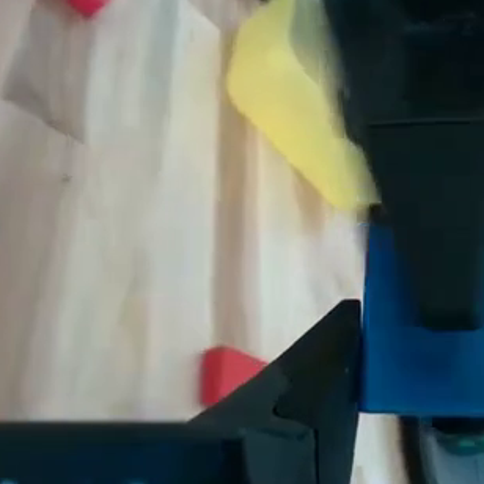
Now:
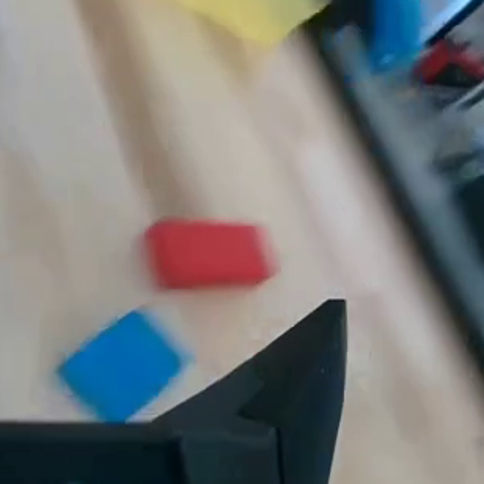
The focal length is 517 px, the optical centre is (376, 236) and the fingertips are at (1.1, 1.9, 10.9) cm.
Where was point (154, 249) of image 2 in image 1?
[206, 369]
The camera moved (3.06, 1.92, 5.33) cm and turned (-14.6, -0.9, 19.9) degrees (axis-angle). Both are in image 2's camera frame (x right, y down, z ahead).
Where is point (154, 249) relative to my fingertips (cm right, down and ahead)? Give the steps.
Same point in image 1: (206, 369)
Lens distortion: small
Corrected for the turn = (206, 369) rotated by (14.6, 0.9, -19.9) degrees = (253, 282)
Disparity in x = 253 − 154 = 99 px
Pixels from centre = 253 − 376 = -123 px
Depth = (focal length × move right − pixels from centre × move ahead) / disparity = (517 × 3.06 − (-123) × 5.33) / 99 = (1582.02 − (-655.59)) / 99 = 2237.61 / 99 = 22.6 cm
Right of the camera = (x − centre x) × depth / focal length = (154 − 376) × 22.6 / 517 = -9.7 cm
Down from the camera = (y − centre y) × depth / focal length = (249 − 236) × 22.6 / 517 = 0.6 cm
Offset = (right, down, depth) − fingertips = (-9.7, 0.6, 22.6) − (1.1, 1.9, 10.9) = (-10.8, -1.3, 11.7) cm
Between the fingers? no
